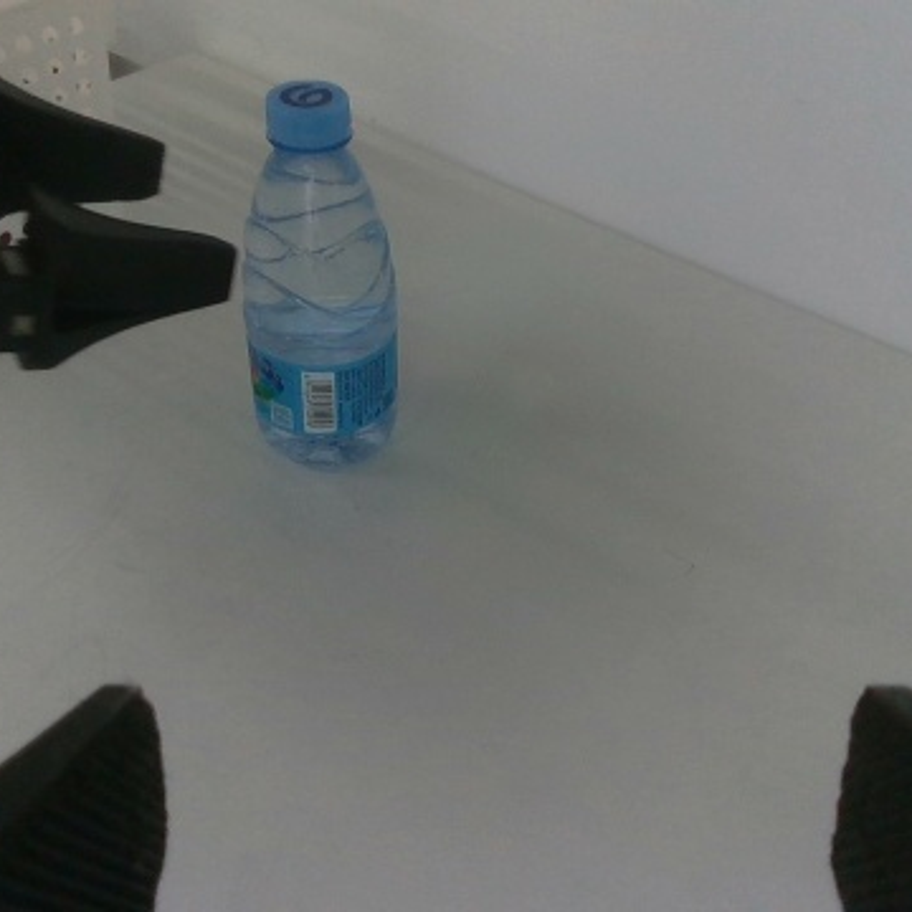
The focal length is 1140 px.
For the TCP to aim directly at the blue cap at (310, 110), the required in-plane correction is 58 mm left and 44 mm up.
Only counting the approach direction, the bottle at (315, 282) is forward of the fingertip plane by 351 mm.
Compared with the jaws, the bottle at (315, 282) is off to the left.
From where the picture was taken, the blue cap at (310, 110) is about 416 mm away.
